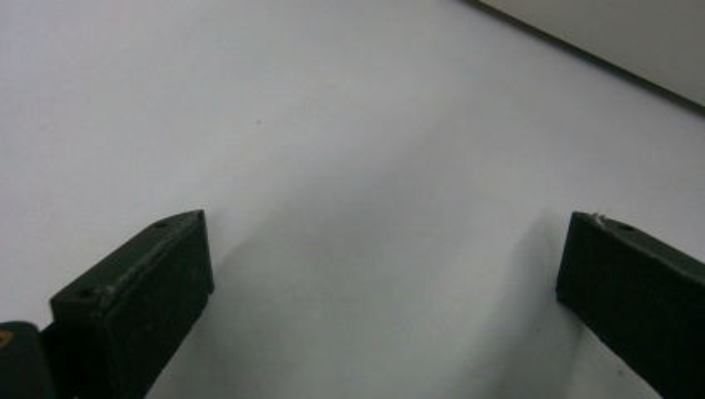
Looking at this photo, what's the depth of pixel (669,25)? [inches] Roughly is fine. 4
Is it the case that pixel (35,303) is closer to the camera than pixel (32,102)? Yes.
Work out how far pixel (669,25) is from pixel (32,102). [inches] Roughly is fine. 8
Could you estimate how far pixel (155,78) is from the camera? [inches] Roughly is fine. 5
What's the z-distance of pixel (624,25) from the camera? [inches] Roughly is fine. 4
